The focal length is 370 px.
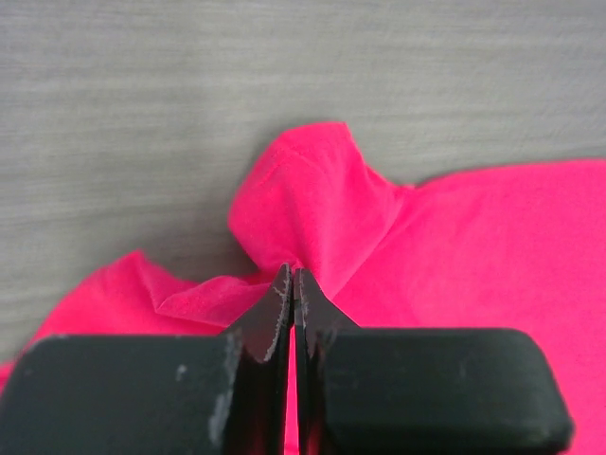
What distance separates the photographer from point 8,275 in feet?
0.64

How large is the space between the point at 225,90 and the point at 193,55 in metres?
0.03

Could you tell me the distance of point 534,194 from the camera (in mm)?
279

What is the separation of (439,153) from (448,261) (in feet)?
0.25

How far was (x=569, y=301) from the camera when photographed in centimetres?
28.5

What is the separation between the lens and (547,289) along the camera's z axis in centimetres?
28.0

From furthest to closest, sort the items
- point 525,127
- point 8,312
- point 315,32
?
point 525,127, point 315,32, point 8,312

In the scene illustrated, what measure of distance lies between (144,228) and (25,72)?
10.5cm

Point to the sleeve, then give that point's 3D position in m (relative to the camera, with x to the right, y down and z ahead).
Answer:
(303, 190), at (0.000, -0.022, 0.206)

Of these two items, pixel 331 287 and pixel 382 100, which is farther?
pixel 382 100

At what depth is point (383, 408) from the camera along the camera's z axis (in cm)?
3.0

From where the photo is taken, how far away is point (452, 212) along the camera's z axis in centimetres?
26.1

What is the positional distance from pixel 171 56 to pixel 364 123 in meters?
0.13

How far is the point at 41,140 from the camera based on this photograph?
0.660 ft

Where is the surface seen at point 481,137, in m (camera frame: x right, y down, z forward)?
(0.130, -0.067, 0.269)

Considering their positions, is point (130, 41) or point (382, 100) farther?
point (382, 100)

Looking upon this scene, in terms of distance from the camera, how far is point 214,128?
0.735 feet

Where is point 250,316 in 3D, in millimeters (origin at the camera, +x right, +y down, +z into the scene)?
(-13, 22, 94)
